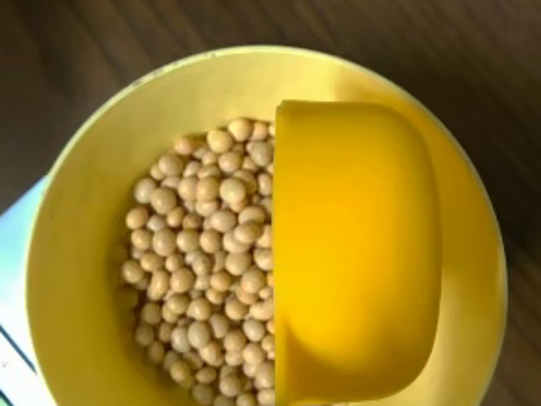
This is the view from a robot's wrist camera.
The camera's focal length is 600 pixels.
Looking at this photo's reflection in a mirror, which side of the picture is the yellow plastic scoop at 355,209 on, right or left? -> left
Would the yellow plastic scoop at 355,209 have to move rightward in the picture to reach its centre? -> no
